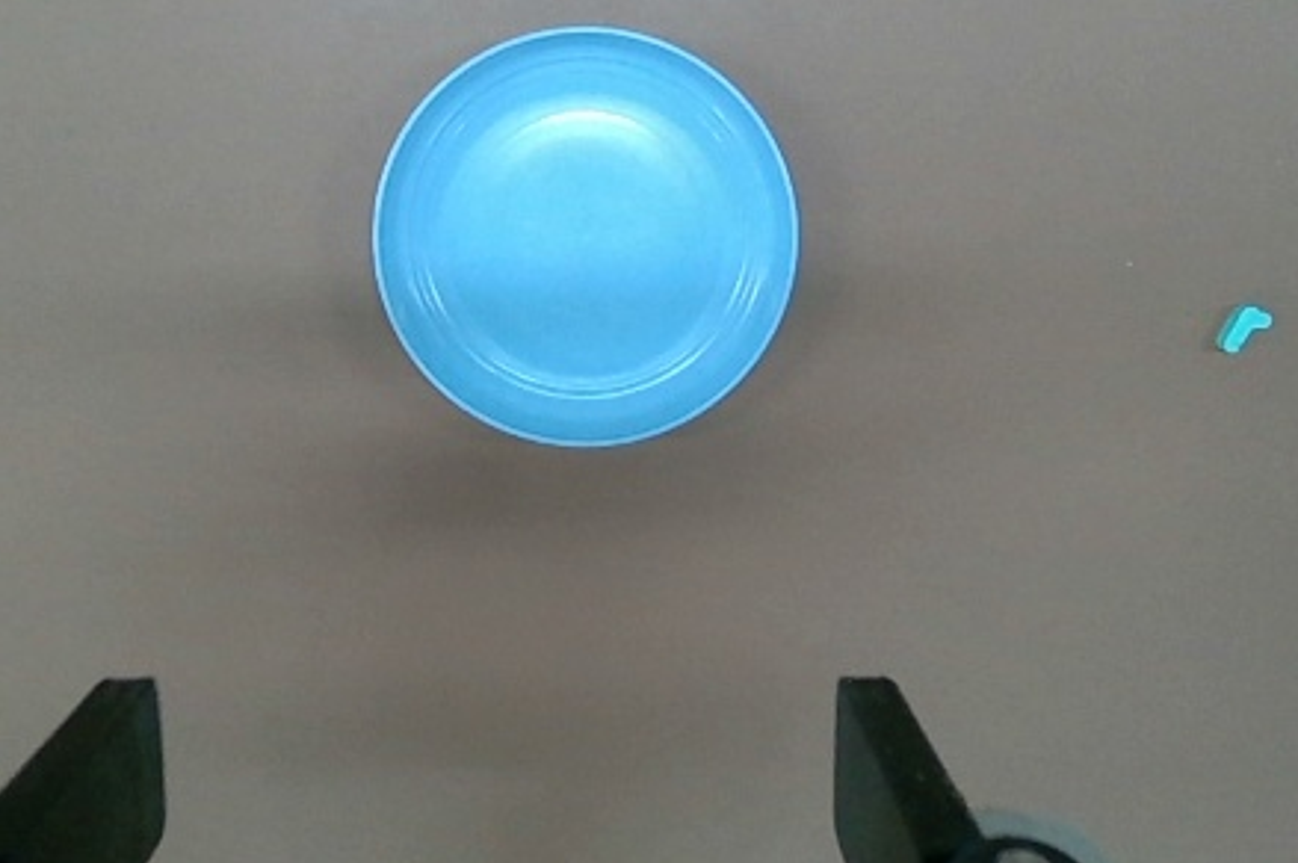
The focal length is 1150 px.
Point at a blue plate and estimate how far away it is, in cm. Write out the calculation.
Pixel: (586, 234)
Edge pixels: (374, 237), (799, 237)
Apparent size = 799 - 374 = 425 px
Actual size ~ 19.8 cm
Depth = focal length * actual size / apparent size = 1150 * 19.8 / 425 = 53.6 cm
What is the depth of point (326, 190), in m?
0.552
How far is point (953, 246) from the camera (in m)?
0.560
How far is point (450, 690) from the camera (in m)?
0.599
